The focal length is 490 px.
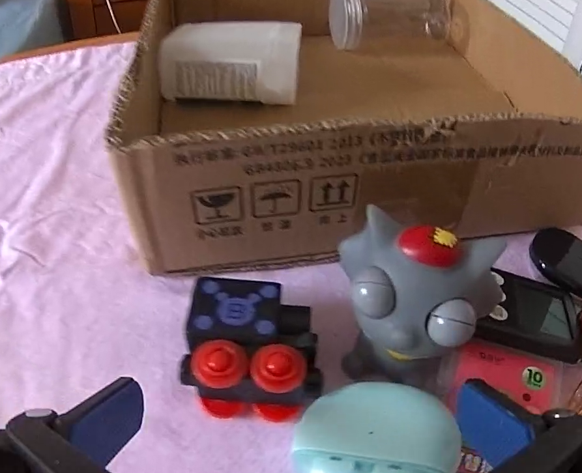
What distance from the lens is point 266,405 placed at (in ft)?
0.577

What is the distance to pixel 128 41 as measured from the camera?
401 mm

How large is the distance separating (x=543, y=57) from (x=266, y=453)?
0.919ft

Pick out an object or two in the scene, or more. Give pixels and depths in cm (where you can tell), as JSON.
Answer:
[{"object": "light blue rounded case", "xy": [374, 443], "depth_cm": 14.7}, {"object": "clear jar", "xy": [390, 15]}, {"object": "white container", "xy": [234, 60], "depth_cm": 26.7}, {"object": "cardboard box", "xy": [370, 182], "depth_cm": 20.0}]

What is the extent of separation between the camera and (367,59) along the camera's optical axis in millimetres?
360

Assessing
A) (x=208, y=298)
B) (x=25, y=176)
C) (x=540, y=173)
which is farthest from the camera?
(x=25, y=176)

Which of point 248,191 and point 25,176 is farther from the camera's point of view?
point 25,176

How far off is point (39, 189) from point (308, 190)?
0.172m

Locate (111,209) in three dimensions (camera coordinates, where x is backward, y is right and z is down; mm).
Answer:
(-253, -98, -16)

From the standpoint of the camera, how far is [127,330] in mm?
204

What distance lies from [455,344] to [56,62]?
0.399 m

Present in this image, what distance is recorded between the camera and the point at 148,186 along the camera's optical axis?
0.181 m

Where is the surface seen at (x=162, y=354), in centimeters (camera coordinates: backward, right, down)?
(-19.7, -5.5, 4.9)

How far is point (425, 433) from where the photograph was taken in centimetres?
14.4

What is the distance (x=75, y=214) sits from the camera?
0.818 ft

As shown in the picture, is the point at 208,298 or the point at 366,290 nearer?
the point at 366,290

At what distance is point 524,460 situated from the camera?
7.0 cm

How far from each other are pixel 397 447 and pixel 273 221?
10.6cm
